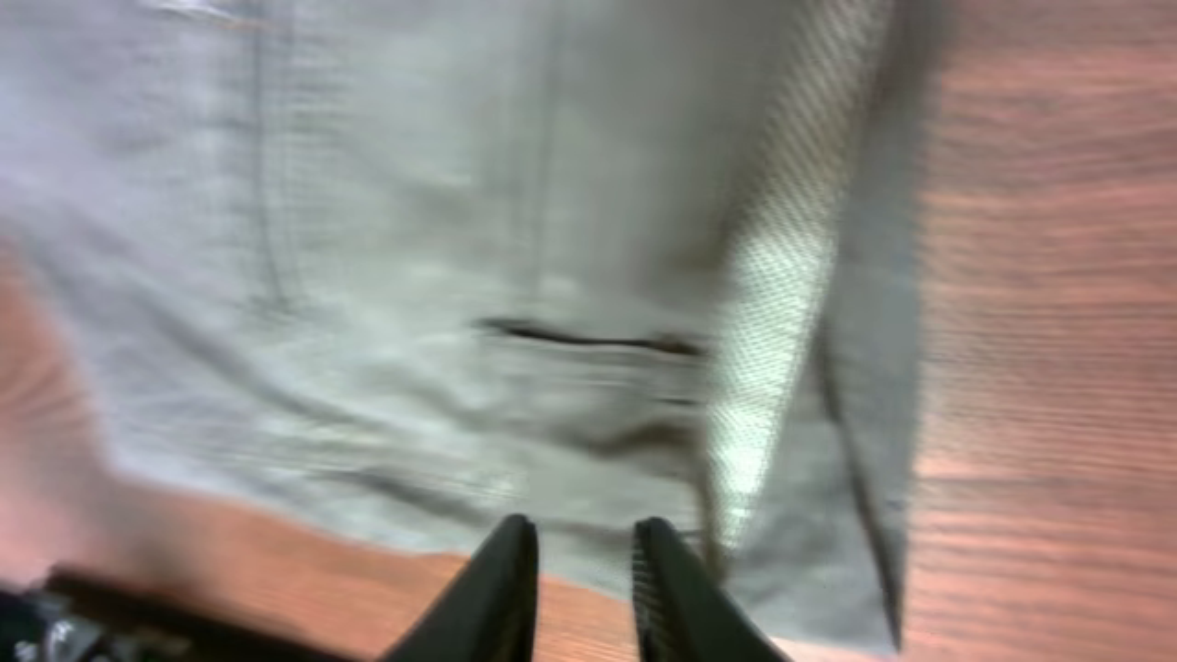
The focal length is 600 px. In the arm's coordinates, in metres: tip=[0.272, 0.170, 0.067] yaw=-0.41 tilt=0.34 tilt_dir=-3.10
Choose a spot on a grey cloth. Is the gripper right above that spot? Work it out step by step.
Grey cloth: at (423, 236)
Where the gripper would land: (675, 309)
Gap right in the picture ≈ -0.074 m
Gap up in the picture ≈ 0.010 m
Picture right, in the arm's axes = (cos(yaw), sin(yaw)) = (cos(-0.41), sin(-0.41)) = (0.917, -0.399)
Picture up, in the arm's axes = (-sin(yaw), cos(yaw)) = (0.399, 0.917)
Move = gap right × picture right + gap up × picture up = -0.074 × (0.917, -0.399) + 0.010 × (0.399, 0.917) = (-0.064, 0.039) m
New position = tip + move = (0.272, 0.170) + (-0.064, 0.039) = (0.208, 0.209) m
Distance to move = √((-0.064)² + 0.039²) = 0.075 m
Lined up (within 0.02 m)? 0.075 ≥ 0.02, so no
